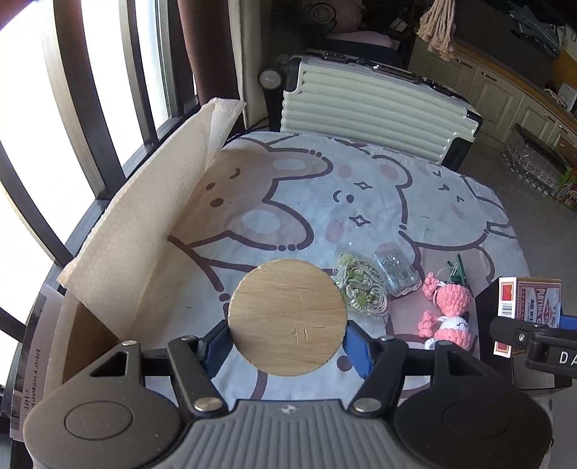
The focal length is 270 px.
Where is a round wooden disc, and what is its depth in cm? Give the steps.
Position in the image: (287, 315)
Opposite edges: (231, 336), (342, 299)
Apparent size = √((342 − 231)² + (336 − 299)²) = 117 px
Physical size ≈ 5.6 cm
Distance = focal length × physical size / apparent size = 270 × 5.6 / 117 = 12.9 cm
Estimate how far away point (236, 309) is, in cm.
12.6
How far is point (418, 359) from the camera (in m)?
0.08
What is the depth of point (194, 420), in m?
0.05
